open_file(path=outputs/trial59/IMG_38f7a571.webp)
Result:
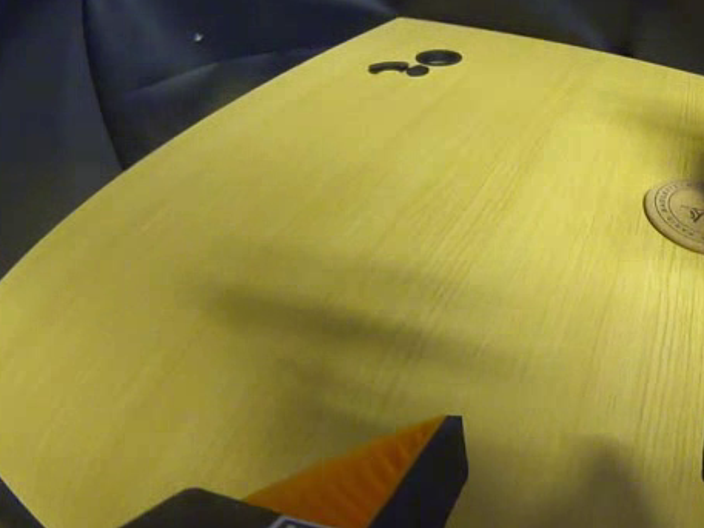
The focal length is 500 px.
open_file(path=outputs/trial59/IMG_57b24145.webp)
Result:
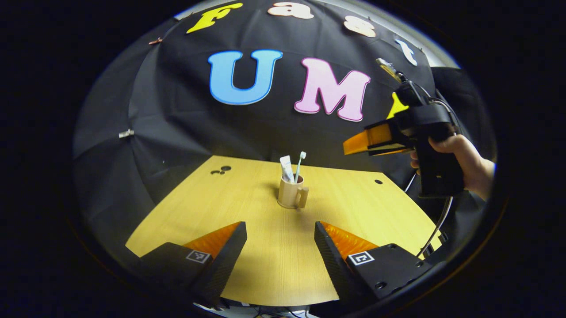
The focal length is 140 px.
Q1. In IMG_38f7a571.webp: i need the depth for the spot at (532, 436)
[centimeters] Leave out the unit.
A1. 20.3

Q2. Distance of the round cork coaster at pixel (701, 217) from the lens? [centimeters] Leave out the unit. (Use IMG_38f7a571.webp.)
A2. 27.9

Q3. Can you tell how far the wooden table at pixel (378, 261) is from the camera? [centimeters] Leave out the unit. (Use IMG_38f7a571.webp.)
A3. 30.0

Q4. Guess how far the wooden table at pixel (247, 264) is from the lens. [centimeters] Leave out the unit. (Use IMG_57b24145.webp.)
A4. 23.3

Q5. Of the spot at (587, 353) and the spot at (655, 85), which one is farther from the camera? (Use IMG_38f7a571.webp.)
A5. spot at (655, 85)

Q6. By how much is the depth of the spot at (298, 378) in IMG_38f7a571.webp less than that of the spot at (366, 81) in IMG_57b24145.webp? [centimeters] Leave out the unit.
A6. 25.7

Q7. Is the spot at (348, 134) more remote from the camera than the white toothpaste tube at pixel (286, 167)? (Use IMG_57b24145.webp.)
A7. yes

